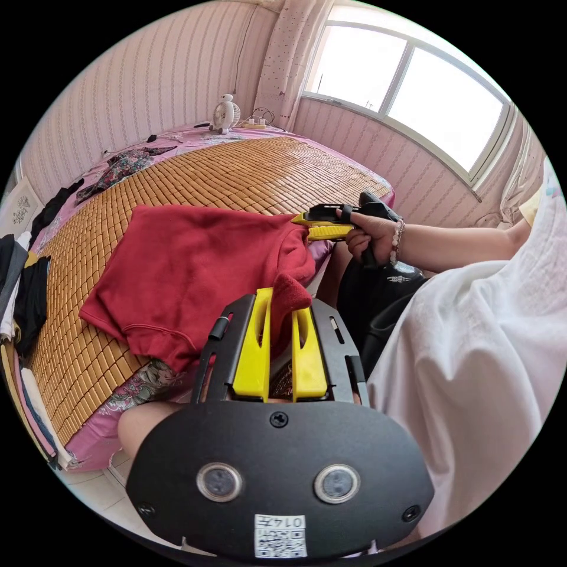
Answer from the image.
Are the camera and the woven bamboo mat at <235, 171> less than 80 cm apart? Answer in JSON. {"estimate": true}
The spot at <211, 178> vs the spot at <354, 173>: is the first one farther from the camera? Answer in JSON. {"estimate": false}
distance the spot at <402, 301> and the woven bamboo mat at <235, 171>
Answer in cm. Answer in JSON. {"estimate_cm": 66.5}
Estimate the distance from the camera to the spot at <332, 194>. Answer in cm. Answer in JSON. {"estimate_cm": 53.8}
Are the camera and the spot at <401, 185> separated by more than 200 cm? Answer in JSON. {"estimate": false}
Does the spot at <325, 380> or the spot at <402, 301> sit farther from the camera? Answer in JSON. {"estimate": "spot at <402, 301>"}
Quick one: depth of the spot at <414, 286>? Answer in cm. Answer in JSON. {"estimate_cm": 24.1}
